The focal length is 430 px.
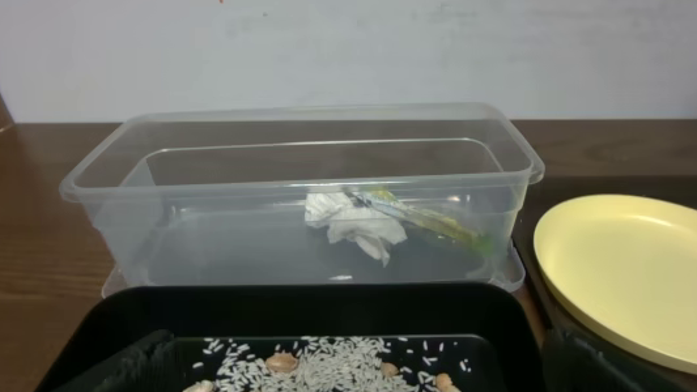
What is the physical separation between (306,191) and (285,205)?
0.02m

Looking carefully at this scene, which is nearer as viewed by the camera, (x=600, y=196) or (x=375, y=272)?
(x=375, y=272)

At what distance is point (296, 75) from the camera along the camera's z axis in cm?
57.2

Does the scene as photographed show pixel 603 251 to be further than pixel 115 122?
No

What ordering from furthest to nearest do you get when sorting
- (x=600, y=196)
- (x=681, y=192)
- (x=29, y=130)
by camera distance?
(x=29, y=130) > (x=681, y=192) > (x=600, y=196)

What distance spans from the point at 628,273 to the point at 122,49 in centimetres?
62.6

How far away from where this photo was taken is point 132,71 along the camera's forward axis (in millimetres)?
583

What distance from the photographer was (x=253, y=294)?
27.5 cm

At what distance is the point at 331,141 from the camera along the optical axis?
0.38 metres

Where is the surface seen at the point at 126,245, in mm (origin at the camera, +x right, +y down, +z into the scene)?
(-153, 34, 294)

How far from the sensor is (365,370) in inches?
10.36

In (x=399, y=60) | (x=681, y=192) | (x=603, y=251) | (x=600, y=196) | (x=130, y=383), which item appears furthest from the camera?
(x=399, y=60)

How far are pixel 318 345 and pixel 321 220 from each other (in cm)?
8.3

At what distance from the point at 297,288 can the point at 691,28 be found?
22.81 inches

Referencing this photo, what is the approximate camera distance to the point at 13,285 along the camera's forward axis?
0.34 metres

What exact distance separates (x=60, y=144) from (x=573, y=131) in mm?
679

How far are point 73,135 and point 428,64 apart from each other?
496 mm

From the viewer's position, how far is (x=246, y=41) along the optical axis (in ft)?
1.81

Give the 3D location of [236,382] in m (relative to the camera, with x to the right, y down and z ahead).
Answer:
(-0.069, 0.114, 0.259)

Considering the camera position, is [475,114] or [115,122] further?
[115,122]

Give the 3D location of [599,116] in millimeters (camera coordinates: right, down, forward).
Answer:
(349, -110, 577)

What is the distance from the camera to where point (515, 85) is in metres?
0.56

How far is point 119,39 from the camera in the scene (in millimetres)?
561
